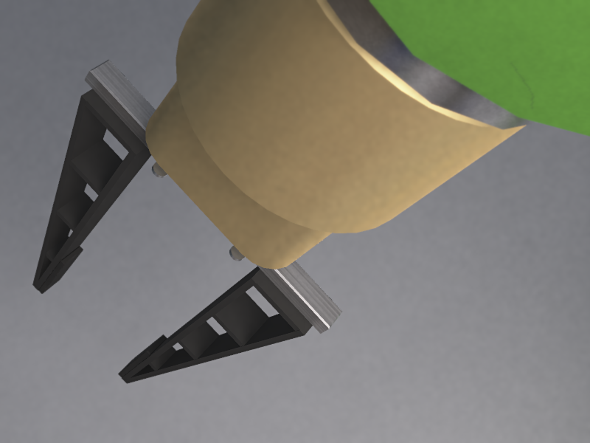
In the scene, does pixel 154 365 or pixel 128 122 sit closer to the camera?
pixel 128 122

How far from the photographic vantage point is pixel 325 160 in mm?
163

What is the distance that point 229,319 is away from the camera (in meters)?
0.269

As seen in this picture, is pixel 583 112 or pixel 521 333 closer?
pixel 583 112

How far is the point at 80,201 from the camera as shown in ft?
0.963

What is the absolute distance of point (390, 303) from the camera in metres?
0.478

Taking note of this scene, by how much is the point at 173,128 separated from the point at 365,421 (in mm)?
283

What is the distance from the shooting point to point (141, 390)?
1.504 feet

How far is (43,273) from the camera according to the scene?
0.328 m

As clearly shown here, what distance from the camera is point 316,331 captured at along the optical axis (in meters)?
0.472

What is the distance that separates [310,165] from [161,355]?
0.176m

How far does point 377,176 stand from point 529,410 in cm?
33.3

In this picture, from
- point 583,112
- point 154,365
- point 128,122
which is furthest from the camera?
point 154,365

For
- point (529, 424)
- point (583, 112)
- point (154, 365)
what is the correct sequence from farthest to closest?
point (529, 424) > point (154, 365) > point (583, 112)

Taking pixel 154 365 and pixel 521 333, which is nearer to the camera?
pixel 154 365

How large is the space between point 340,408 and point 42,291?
0.196 metres

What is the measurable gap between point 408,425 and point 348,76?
341mm

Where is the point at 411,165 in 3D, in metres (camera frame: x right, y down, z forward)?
(0.024, -0.012, 0.162)

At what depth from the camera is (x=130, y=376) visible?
1.088 feet

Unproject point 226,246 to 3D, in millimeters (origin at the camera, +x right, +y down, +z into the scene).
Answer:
(-43, 16, 492)

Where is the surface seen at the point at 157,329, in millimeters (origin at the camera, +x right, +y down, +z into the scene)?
(-83, 65, 472)

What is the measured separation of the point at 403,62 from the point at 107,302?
1.231 ft

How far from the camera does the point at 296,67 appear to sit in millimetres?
151
